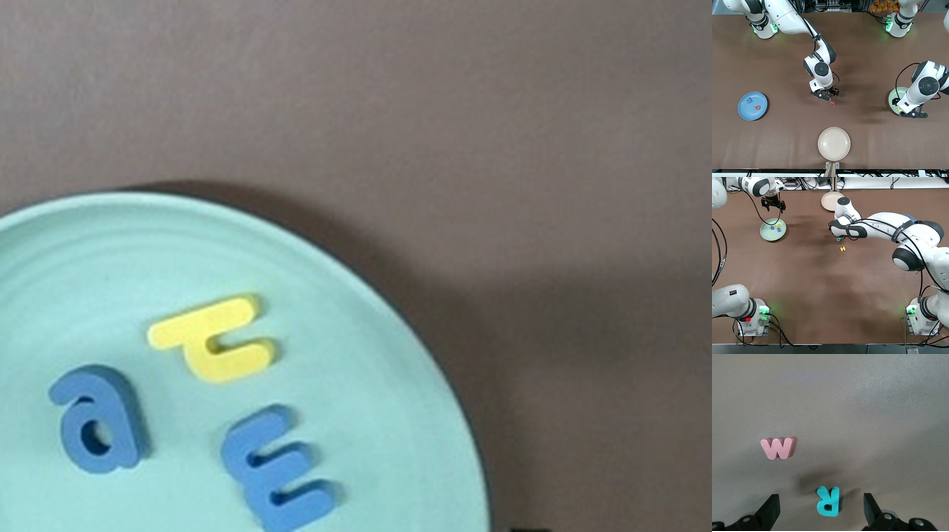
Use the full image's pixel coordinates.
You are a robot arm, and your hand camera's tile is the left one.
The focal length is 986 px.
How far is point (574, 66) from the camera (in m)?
0.27
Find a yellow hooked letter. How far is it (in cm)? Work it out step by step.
Location: (211, 332)
Endpoints: (200, 307), (224, 381)
Size in the image = √((224 − 200)² + (381 − 307)²) = 78 px
True size ≈ 2.4 cm
Distance = focal length × true size ÷ size in the image = 986 × 2.4 ÷ 78 = 30.3 cm
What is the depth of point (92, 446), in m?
0.31
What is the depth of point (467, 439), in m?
0.27
